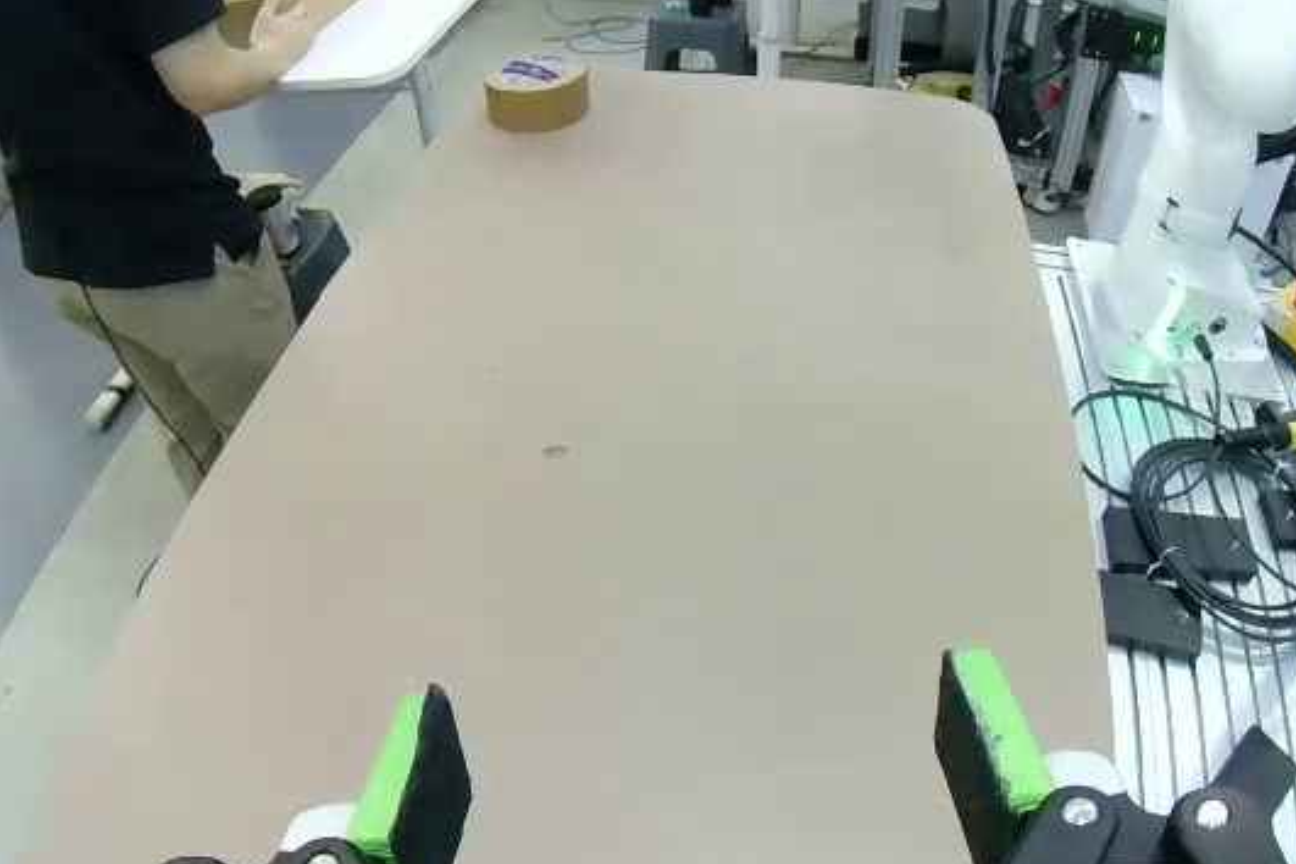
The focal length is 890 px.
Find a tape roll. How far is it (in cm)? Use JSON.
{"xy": [535, 93], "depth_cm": 85.2}
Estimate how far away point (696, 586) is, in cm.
50.7
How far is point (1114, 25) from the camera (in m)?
1.89
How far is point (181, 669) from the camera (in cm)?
48.2
